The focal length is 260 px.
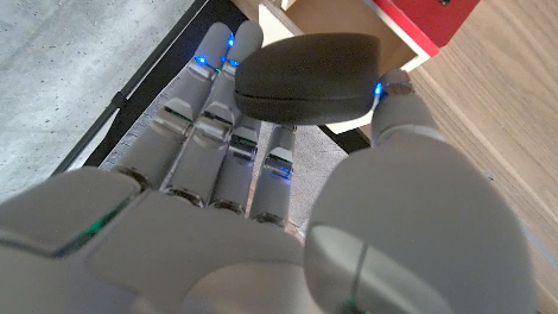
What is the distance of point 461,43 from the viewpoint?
25.2 cm

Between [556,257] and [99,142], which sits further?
[99,142]

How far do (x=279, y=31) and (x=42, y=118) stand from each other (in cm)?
61.2

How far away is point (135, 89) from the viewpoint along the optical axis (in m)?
0.59

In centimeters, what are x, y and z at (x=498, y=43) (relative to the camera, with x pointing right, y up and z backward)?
(18.8, 9.0, -22.6)

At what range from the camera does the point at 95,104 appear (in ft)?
2.29

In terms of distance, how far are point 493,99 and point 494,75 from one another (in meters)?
0.03

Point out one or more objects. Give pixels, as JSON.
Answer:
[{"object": "glasses case", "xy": [308, 79]}]

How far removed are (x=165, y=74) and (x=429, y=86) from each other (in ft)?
1.71

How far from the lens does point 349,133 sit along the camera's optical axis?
0.65 metres

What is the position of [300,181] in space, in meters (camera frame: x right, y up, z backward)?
(0.049, -0.050, -0.603)

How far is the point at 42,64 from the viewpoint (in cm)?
46.0

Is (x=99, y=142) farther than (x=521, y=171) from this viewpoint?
Yes

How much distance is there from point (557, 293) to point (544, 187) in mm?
379

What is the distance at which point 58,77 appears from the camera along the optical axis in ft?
1.70

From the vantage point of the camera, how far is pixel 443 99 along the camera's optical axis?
1.094ft

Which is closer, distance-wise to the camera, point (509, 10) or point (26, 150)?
point (509, 10)

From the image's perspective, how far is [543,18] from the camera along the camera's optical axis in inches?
7.41
